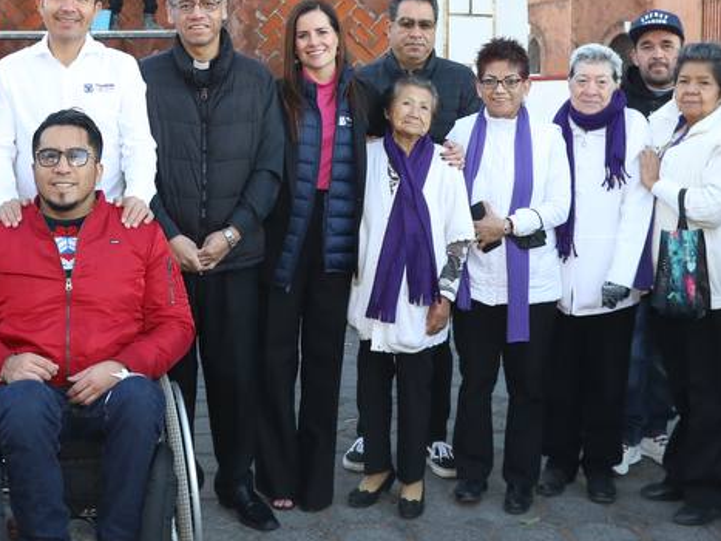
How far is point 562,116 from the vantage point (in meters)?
4.82

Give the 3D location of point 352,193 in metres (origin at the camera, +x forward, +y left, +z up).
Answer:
(4.41, 0.03, 0.28)

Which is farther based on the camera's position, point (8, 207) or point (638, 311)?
point (638, 311)

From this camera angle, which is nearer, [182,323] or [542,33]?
[182,323]

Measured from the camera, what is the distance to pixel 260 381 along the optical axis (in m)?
4.45

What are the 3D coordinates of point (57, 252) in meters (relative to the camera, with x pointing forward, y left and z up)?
(3.61, 0.92, 0.05)

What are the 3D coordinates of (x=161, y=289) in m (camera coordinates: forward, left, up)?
(3.70, 0.62, -0.06)

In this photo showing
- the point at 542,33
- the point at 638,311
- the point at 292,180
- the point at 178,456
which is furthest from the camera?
the point at 542,33

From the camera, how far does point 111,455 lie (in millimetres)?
3383

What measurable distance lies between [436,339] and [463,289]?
0.21 metres

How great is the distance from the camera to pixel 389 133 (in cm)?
451

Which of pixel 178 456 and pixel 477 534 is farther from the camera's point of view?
pixel 477 534

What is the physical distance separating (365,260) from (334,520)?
3.06ft

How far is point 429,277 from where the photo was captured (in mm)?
4392

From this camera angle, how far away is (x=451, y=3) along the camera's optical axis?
34.4 ft

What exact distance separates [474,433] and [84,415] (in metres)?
1.72

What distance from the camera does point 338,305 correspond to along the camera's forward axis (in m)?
4.50

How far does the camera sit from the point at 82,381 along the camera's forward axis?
11.3 feet

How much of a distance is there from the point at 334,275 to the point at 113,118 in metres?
0.99

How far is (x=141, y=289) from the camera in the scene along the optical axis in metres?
3.68

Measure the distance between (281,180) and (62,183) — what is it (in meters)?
0.98

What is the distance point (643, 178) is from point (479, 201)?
2.18 feet

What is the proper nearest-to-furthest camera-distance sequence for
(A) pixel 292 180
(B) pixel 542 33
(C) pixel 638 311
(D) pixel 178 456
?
(D) pixel 178 456 < (A) pixel 292 180 < (C) pixel 638 311 < (B) pixel 542 33
